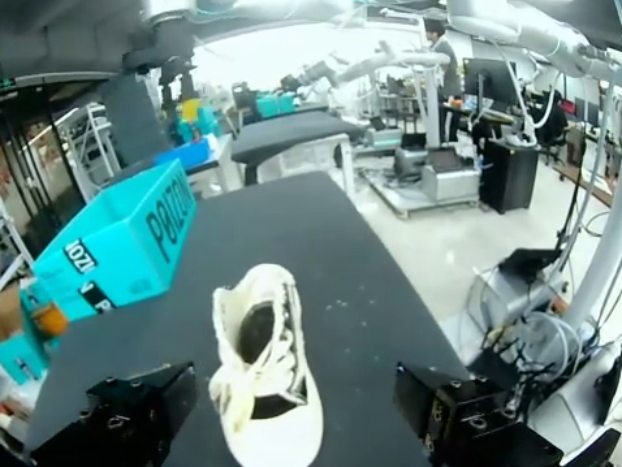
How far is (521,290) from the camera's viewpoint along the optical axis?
2.640 feet

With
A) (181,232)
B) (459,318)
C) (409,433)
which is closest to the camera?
(409,433)

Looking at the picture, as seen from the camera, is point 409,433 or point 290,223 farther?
point 290,223

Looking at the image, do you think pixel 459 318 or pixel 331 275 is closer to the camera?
pixel 331 275

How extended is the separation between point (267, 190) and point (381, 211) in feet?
4.72

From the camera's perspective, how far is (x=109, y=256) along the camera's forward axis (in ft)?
1.23

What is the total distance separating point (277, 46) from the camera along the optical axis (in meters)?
4.01

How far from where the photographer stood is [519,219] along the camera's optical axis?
1.74 m

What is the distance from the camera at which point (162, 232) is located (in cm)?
47.4

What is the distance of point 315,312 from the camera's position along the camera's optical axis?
1.164 feet

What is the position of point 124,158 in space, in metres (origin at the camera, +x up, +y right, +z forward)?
(0.564, -1.245, 1.515)

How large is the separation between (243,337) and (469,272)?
1.46 m

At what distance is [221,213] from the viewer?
2.220 ft

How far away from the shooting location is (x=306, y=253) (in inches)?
18.64

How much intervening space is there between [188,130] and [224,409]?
1989 millimetres

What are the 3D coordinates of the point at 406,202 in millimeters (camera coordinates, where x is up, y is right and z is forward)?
(244, 705, 1951)

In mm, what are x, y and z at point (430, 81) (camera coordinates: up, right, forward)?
(1197, 914, 1745)

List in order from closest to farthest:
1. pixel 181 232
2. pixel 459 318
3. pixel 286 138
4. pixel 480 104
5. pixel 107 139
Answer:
pixel 181 232, pixel 459 318, pixel 286 138, pixel 480 104, pixel 107 139

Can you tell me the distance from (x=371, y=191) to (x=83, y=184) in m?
3.66

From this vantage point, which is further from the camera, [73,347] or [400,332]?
[73,347]

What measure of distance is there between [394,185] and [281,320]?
2170 millimetres

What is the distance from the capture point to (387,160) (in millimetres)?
2934

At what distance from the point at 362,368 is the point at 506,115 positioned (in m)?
2.44
